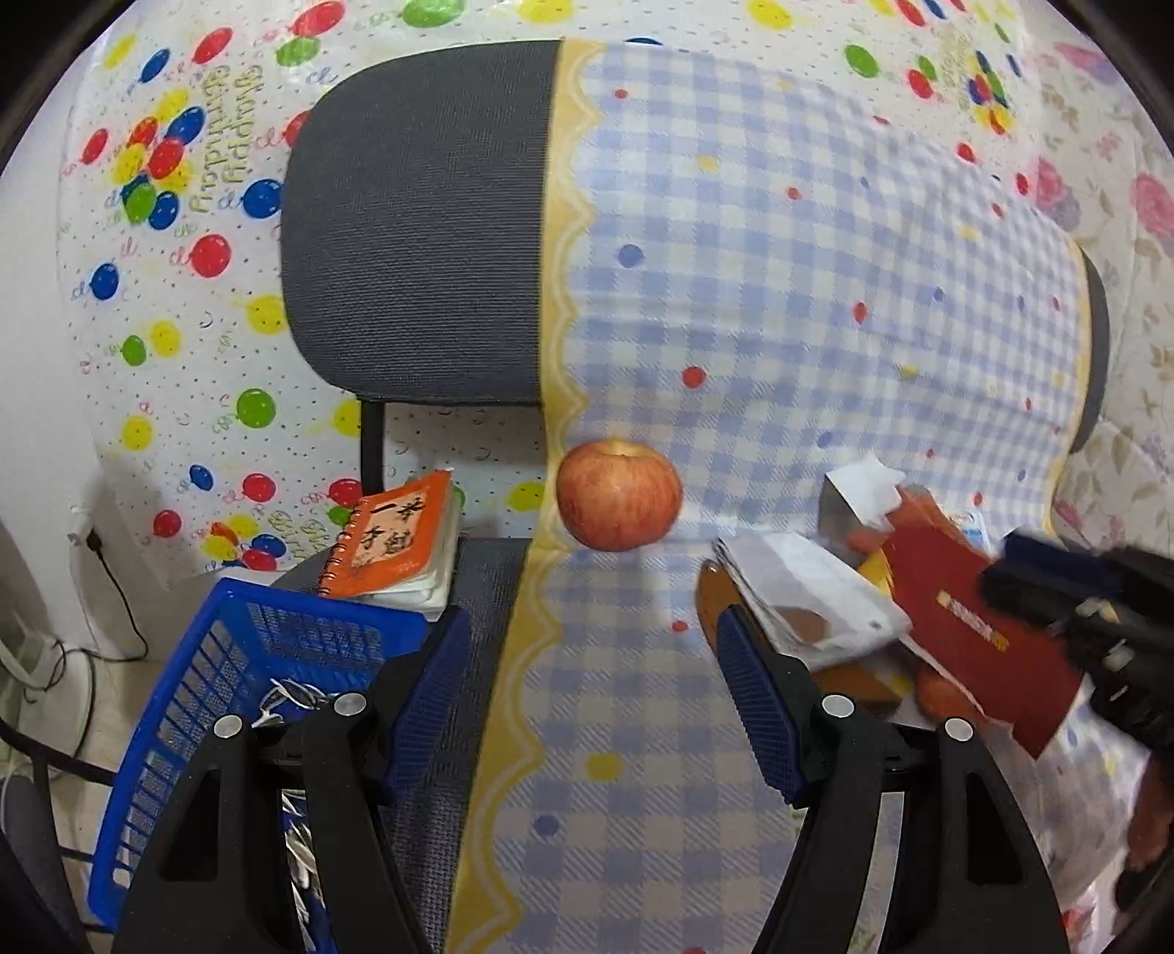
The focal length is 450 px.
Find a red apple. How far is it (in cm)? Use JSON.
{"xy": [621, 495], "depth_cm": 27.1}
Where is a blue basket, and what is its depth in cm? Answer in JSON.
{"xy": [243, 704], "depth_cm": 14.4}
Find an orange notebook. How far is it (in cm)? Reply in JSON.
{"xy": [400, 539], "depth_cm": 24.2}
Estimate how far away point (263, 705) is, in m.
0.156
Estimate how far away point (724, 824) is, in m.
0.143
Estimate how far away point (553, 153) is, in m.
0.211
